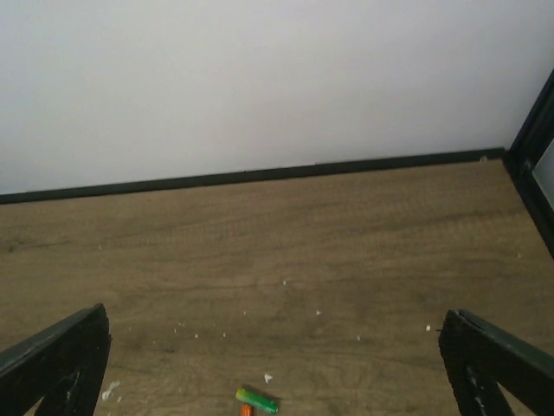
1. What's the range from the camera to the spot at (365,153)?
The distance from the camera to the spot at (365,153) is 0.525 metres.
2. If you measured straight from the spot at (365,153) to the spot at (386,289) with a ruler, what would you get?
The distance separating the spot at (365,153) and the spot at (386,289) is roughly 0.229 metres.
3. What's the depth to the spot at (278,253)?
The z-distance from the camera to the spot at (278,253) is 0.432 metres.
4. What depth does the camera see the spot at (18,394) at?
Relative to the camera, the spot at (18,394) sits at a depth of 0.061 metres.
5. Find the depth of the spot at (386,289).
The spot at (386,289) lies at roughly 0.381 metres from the camera.
